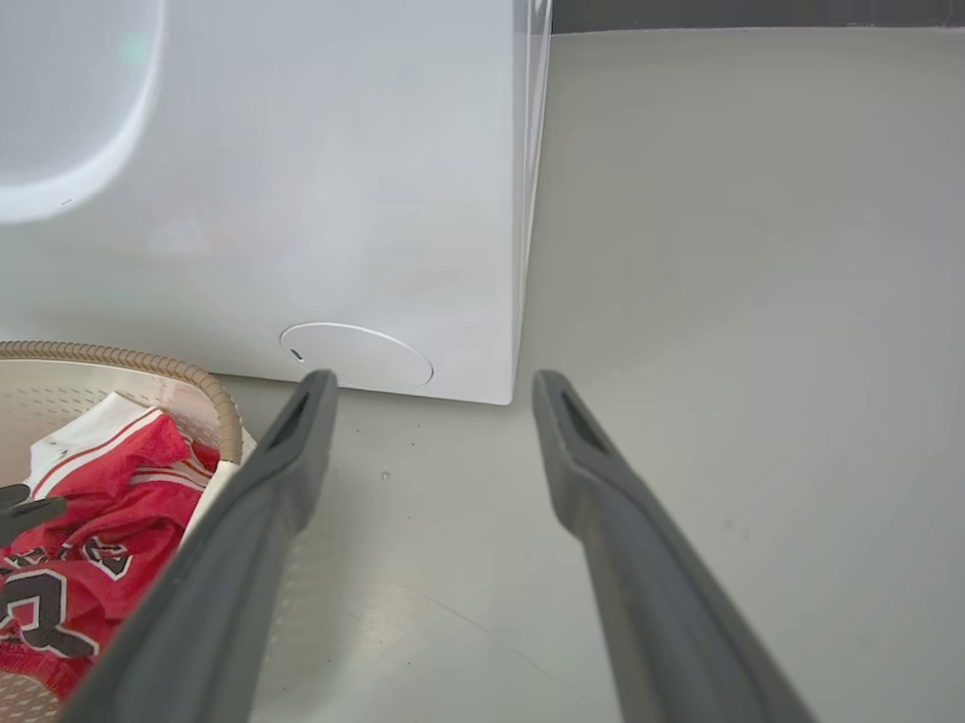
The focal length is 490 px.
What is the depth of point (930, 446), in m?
0.358
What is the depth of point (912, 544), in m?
0.330
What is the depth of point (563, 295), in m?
0.479
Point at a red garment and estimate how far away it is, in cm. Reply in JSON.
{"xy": [53, 590], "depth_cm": 28.1}
